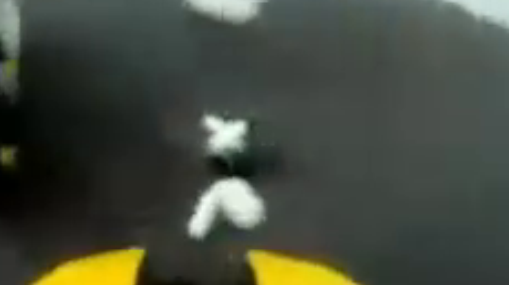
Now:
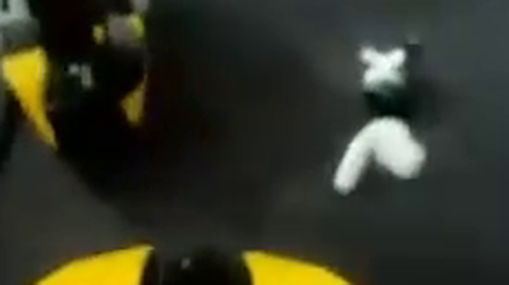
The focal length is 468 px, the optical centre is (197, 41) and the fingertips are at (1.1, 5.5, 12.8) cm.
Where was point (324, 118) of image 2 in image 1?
[175, 175]
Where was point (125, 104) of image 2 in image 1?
[2, 153]
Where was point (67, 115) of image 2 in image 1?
out of view
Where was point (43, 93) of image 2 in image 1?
out of view
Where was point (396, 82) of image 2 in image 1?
[238, 149]
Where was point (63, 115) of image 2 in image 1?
out of view
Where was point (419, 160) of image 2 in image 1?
[259, 214]
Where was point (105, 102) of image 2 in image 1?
out of view
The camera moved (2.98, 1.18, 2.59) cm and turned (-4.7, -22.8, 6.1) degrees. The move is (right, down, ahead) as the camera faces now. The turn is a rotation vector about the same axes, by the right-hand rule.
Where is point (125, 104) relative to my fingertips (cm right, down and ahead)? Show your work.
Match in image 1: (2, 153)
Lens distortion: too large to triangulate
Depth: about 18.7 cm
Right of the camera = (x - centre x) * depth / focal length = (125 - 197) * 18.7 / 468 = -2.9 cm
Down from the camera = (y - centre y) * depth / focal length = (104 - 41) * 18.7 / 468 = 2.5 cm
From the fingertips = (right, down, depth) - fingertips = (-2.9, 2.5, 18.7) - (1.1, 5.5, 12.8) = (-4.0, -3.0, 5.9) cm
Between the fingers? no
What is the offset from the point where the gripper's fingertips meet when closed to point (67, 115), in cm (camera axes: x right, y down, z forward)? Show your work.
Match in image 1: out of view, so can't triangulate
Depth: about 17.4 cm
Right of the camera: about -5.0 cm
Down from the camera: about 2.9 cm
From the fingertips = (right, down, depth) - fingertips = (-5.0, 2.9, 17.4) - (1.1, 5.5, 12.8) = (-6.1, -2.6, 4.6) cm
Between the fingers? no
